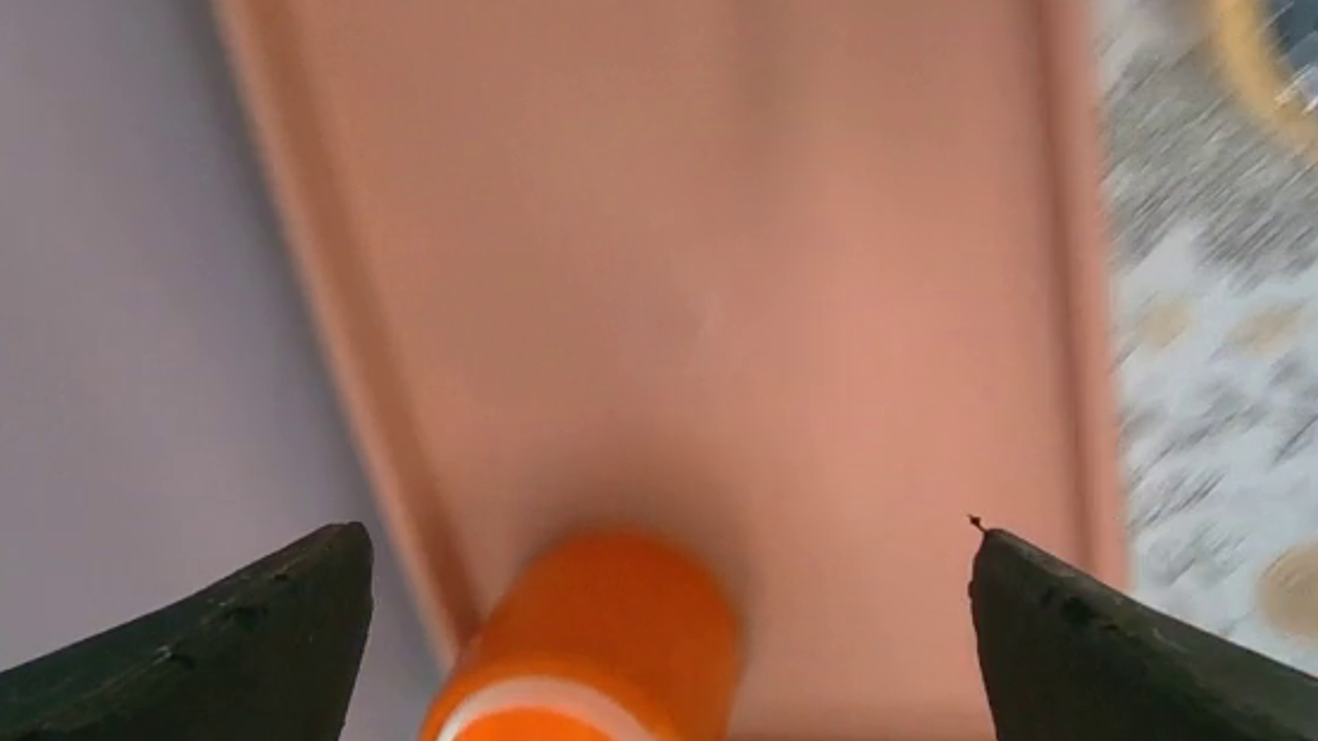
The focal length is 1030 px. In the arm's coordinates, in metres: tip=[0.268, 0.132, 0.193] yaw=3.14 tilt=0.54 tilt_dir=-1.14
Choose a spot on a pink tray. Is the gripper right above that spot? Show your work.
Pink tray: pixel (663, 72)
Spot straight below the gripper: (810, 268)
Error right in the picture ≈ -0.043 m
Error up in the picture ≈ 0.054 m
Picture right, in the arm's axes = (cos(yaw), sin(yaw)) = (cos(3.14), sin(3.14)) = (-1.000, 0.002)
Picture up, in the arm's axes = (-sin(yaw), cos(yaw)) = (-0.002, -1.000)
Move = error right × picture right + error up × picture up = -0.043 × (-1.000, 0.002) + 0.054 × (-0.002, -1.000) = (0.043, -0.054) m
Target = tip + move = (0.268, 0.132) + (0.043, -0.054) = (0.311, 0.078) m
Distance to move = √(0.043² + (-0.054)²) = 0.069 m
Lined up (within 0.02 m)? 0.069 ≥ 0.02, so no
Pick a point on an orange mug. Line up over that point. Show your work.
Orange mug: pixel (580, 715)
Spot straight below the gripper: (810, 268)
Error right in the picture ≈ -0.046 m
Error up in the picture ≈ -0.104 m
Picture right, in the arm's axes = (cos(yaw), sin(yaw)) = (cos(3.14), sin(3.14)) = (-1.000, 0.002)
Picture up, in the arm's axes = (-sin(yaw), cos(yaw)) = (-0.002, -1.000)
Move = error right × picture right + error up × picture up = -0.046 × (-1.000, 0.002) + (-0.104) × (-0.002, -1.000) = (0.046, 0.104) m
Target = tip + move = (0.268, 0.132) + (0.046, 0.104) = (0.314, 0.236) m
Distance to move = √(0.046² + 0.104²) = 0.114 m
Lined up before moving (within 0.02 m)? 0.114 ≥ 0.02, so no
